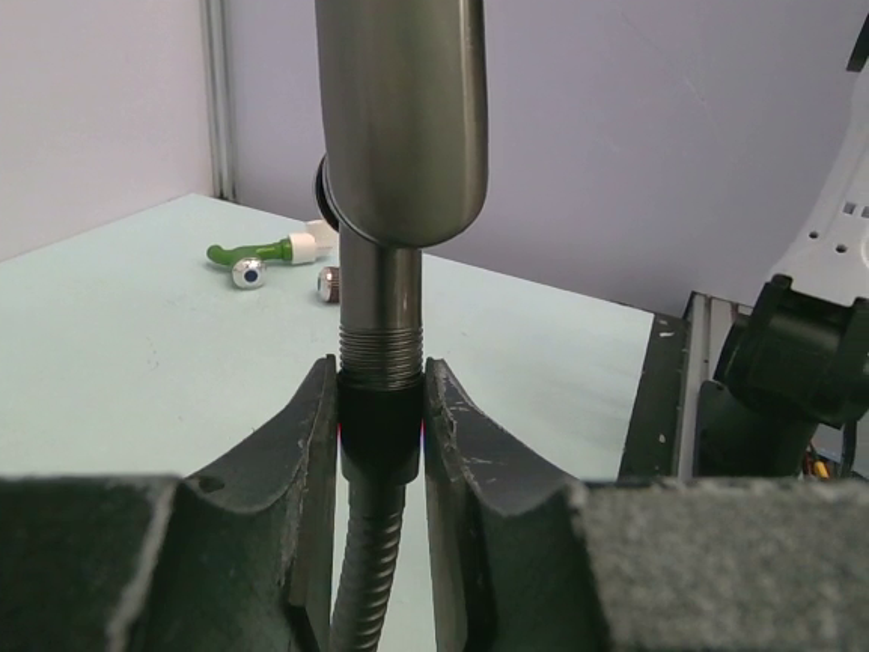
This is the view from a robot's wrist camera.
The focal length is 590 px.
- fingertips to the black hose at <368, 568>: 4.7 cm
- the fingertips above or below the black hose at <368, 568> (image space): above
